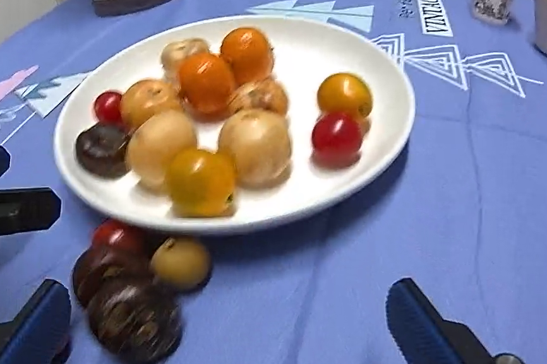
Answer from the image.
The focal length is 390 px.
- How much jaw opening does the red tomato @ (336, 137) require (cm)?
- roughly 3.0 cm
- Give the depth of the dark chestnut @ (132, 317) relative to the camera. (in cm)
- roughly 15.3 cm
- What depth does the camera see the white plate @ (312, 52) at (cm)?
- roughly 33.0 cm
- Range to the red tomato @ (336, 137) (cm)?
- roughly 22.0 cm
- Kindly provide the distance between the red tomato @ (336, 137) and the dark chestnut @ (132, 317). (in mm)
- roughly 148 mm
